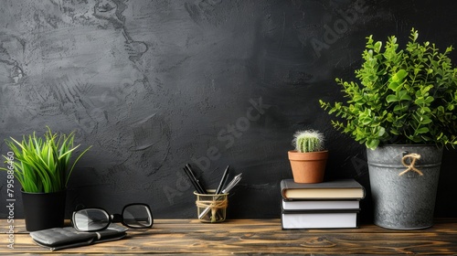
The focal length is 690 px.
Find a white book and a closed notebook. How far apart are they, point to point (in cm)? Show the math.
White book: at (319, 220), depth: about 127.2 cm
Closed notebook: at (76, 237), depth: about 119.9 cm
Offset across the image: about 43.3 cm
Depth offset = 127.2 - 119.9 = 7.3 cm
Total distance = sqrt(offset across the image^2 + depth offset^2) = sqrt(43.3^2 + 7.3^2) = 43.9 cm
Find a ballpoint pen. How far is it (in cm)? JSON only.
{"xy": [223, 192], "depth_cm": 135.4}
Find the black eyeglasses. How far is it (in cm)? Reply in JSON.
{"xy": [105, 218], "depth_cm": 127.4}
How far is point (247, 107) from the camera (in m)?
1.381
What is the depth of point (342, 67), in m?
1.372
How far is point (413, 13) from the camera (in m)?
1.360
